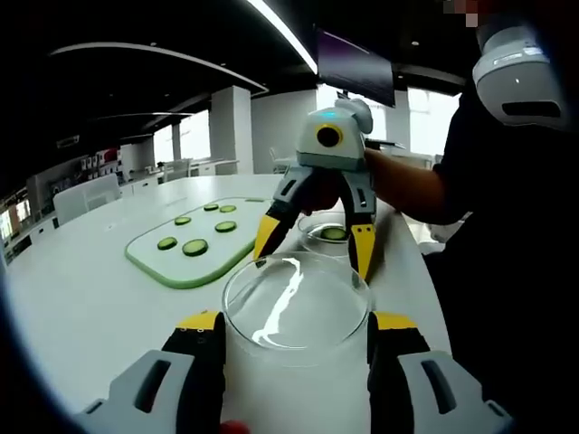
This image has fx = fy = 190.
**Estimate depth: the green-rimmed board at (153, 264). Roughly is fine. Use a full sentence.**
Relative to the camera, the green-rimmed board at (153, 264) sits at a depth of 7 inches.

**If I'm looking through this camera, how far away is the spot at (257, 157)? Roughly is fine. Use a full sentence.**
The spot at (257, 157) appears at a camera distance of 204 inches.

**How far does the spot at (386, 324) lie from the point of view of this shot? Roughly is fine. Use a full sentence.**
The spot at (386, 324) has a depth from the camera of 3 inches.

